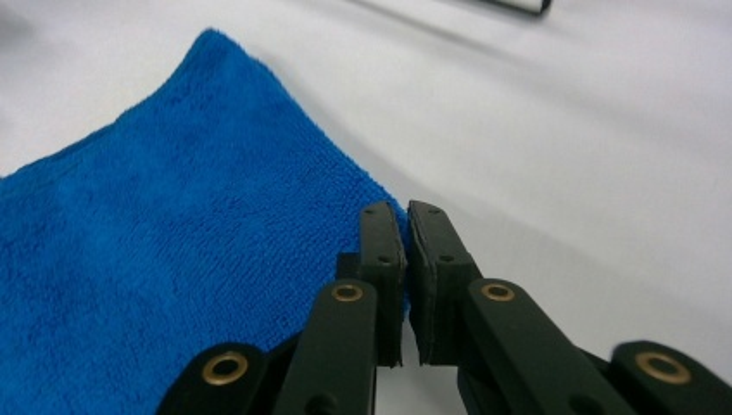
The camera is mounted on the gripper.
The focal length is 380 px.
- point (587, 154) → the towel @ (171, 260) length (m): 0.152
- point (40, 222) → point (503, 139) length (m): 0.192
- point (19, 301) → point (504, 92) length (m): 0.196
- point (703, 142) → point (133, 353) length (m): 0.195
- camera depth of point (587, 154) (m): 0.135
